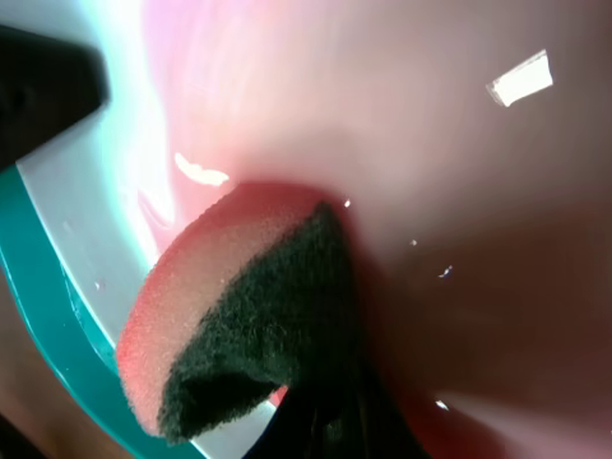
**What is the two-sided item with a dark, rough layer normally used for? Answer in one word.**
Cleaning

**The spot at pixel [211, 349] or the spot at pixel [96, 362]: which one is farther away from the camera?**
the spot at pixel [96, 362]

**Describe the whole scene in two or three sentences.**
A close-up view shows a sponge with a reddish-pink side and a dark green side against a shiny, pale surface with bright reflections. A teal rim runs along the lower left, and black gripper parts show at the upper left and bottom.

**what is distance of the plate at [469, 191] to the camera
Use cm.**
roughly 6.5 cm

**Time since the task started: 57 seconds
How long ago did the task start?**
The task started 57 seconds ago.

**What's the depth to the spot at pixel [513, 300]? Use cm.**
roughly 6.8 cm

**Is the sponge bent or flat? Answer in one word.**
Bent

